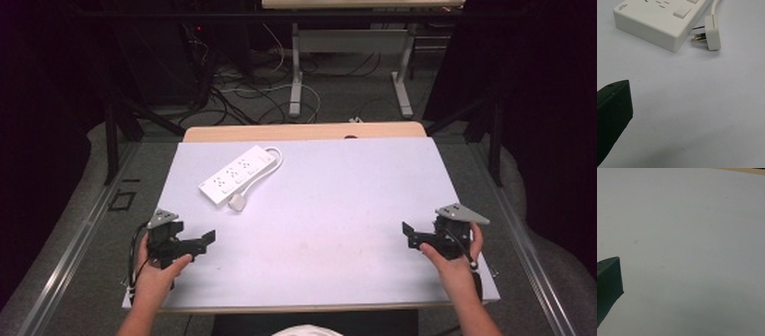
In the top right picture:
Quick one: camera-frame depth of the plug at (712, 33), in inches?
Maybe 6.9 inches.
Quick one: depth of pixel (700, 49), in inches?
Maybe 7.8 inches.
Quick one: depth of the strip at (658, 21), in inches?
Maybe 7.2 inches.
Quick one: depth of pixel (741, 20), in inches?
Maybe 9.9 inches.
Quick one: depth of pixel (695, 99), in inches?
Maybe 6.2 inches.
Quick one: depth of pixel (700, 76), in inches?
Maybe 6.9 inches.
